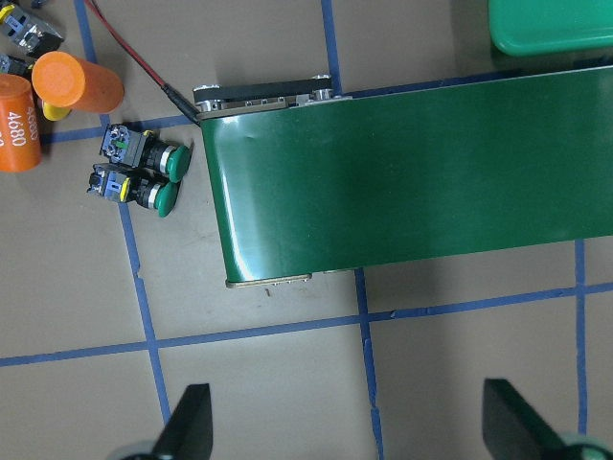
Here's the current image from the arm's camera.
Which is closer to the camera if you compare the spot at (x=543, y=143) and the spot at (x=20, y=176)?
Pretty sure it's the spot at (x=543, y=143).
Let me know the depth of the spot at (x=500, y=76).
Its depth is about 44.7 cm.
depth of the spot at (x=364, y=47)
The depth is 44.2 cm.
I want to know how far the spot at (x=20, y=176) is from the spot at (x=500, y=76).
approx 51.0 cm
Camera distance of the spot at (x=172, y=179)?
It's 44.1 cm away.
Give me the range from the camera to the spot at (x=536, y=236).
The spot at (x=536, y=236) sits about 40.6 cm away.
